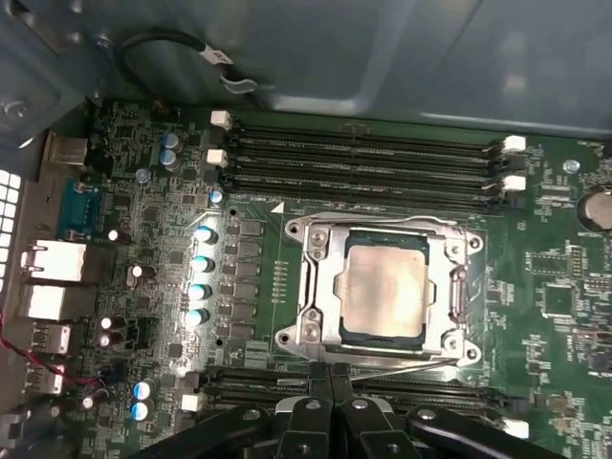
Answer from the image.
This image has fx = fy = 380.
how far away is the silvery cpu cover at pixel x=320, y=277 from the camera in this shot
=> Its depth is about 0.188 m.
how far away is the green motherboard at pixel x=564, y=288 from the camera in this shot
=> Its depth is about 0.194 m.
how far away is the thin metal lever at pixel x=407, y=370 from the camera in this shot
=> Its depth is about 0.186 m.
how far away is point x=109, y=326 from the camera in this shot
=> Its depth is about 0.177 m.
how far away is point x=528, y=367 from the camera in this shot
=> Its depth is about 0.189 m.
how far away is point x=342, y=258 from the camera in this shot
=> Its depth is about 0.187 m.
